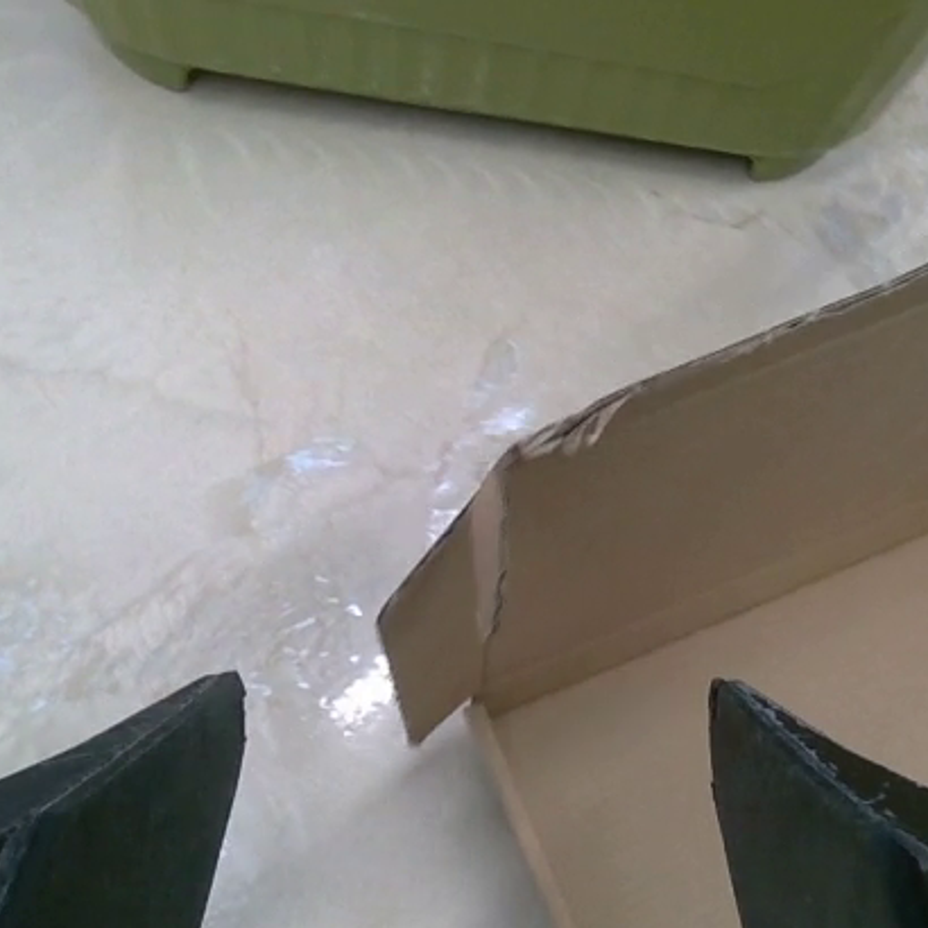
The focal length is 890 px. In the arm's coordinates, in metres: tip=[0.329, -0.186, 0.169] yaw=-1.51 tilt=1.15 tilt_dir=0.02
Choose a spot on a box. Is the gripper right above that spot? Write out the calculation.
Box: pixel (766, 80)
Where the gripper would land: (441, 764)
Gap right in the picture ≈ 0.105 m
Gap up in the picture ≈ 0.233 m
Picture right, in the arm's axes = (cos(yaw), sin(yaw)) = (cos(-1.51), sin(-1.51)) = (0.061, -0.998)
Picture up, in the arm's axes = (-sin(yaw), cos(yaw)) = (0.998, 0.061)
Move = gap right × picture right + gap up × picture up = 0.105 × (0.061, -0.998) + 0.233 × (0.998, 0.061) = (0.239, -0.091) m
Goal = tip + move = (0.329, -0.186) + (0.239, -0.091) = (0.568, -0.277) m
Length of the move = √(0.239² + (-0.091)²) = 0.256 m
Lined up (within 0.02 m)? 0.256 ≥ 0.02, so no
